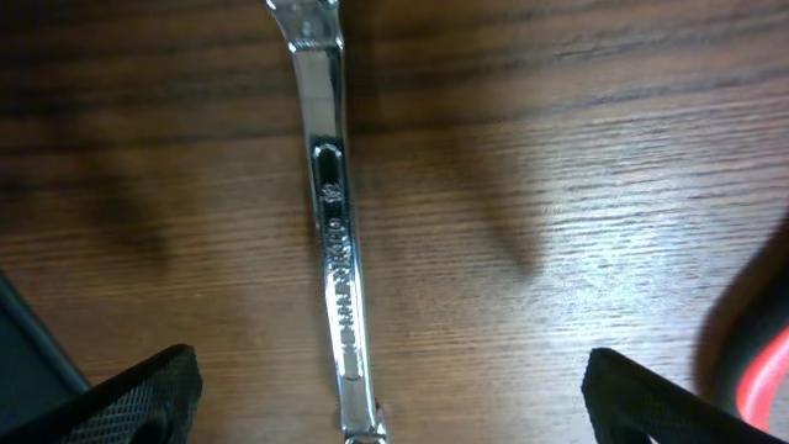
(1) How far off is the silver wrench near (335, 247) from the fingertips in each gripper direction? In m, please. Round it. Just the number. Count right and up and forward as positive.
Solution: -0.01, 0.02, 0.02
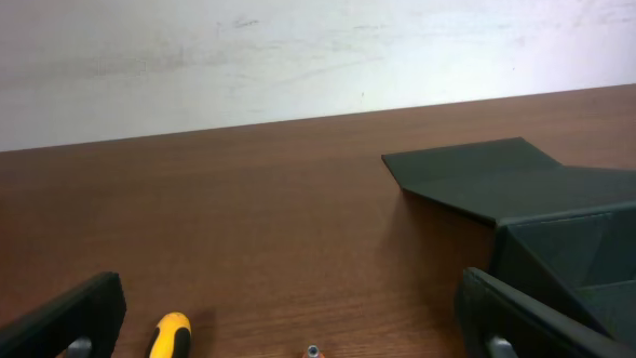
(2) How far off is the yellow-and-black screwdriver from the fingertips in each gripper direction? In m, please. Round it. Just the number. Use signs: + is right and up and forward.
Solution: -0.08, -0.14, 0.09
